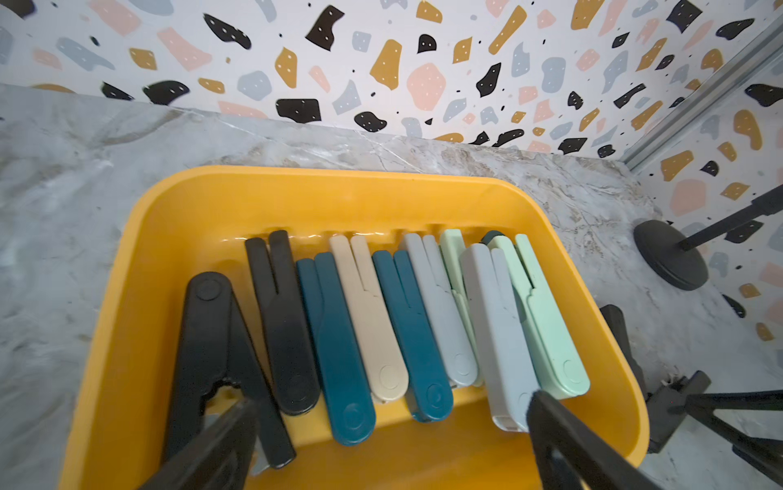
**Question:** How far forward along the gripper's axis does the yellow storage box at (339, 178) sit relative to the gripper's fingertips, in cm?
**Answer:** Approx. 17.1 cm.

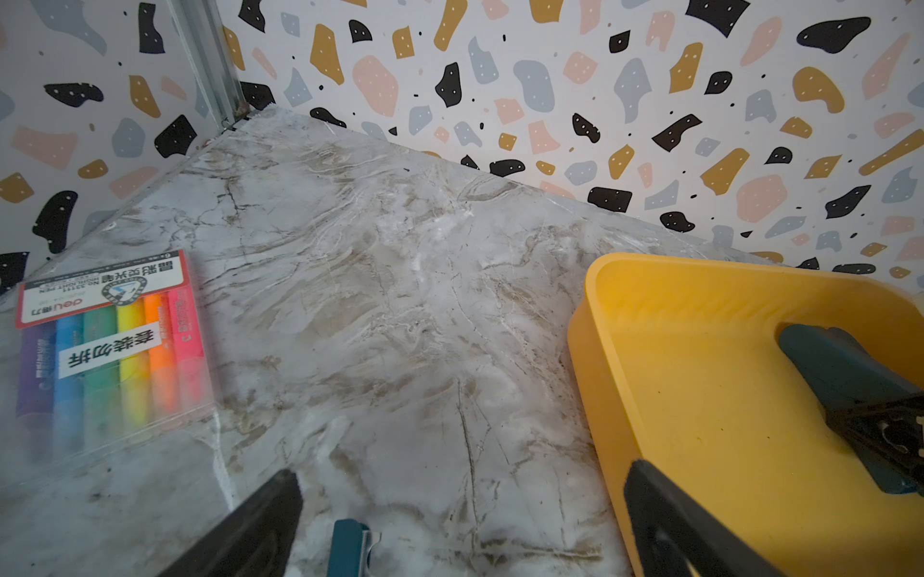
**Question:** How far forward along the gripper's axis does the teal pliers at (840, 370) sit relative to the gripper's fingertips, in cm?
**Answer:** Approx. 16.5 cm.

